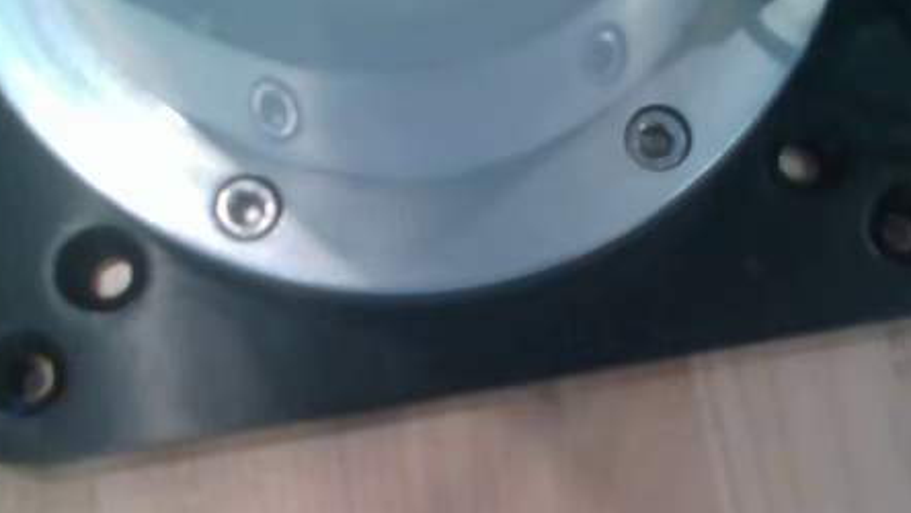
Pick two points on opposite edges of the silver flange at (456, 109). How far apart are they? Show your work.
Real size ≈ 9.4 cm
Edge pixels: (17, 109), (764, 109)
Apparent size = 764 − 17 = 747 px
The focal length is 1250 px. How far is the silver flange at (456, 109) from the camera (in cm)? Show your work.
Distance = focal length × real size / apparent size = 1250 × 9.4 / 747 = 15.7 cm
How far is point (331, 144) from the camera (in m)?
0.120
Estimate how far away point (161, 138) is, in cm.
15.3
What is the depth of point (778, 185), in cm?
15.9
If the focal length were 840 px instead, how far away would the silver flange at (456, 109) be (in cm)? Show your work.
Distance = focal length × real size / apparent size = 840 × 9.4 / 747 = 10.6 cm
